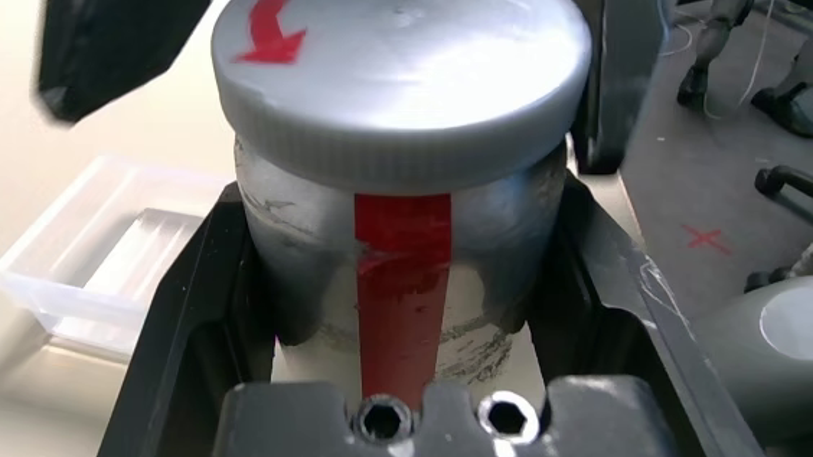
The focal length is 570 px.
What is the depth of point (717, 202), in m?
1.363
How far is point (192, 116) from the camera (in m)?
0.408
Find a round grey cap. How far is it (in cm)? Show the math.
Position in the image: (382, 69)
Opposite edges: (215, 69), (587, 69)
Apparent size = 587 − 215 = 372 px
Physical size ≈ 5.1 cm
Depth = focal length × physical size / apparent size = 570 × 5.1 / 372 = 7.8 cm
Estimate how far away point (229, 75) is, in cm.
7.6
